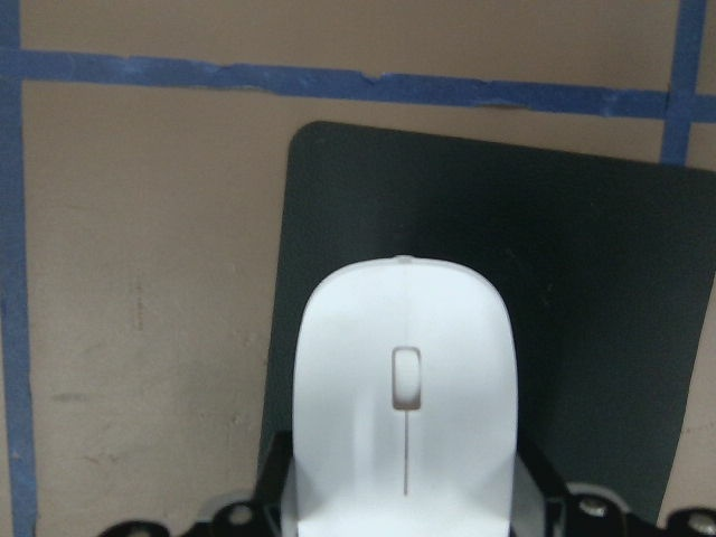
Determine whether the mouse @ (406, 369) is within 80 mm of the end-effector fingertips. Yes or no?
yes
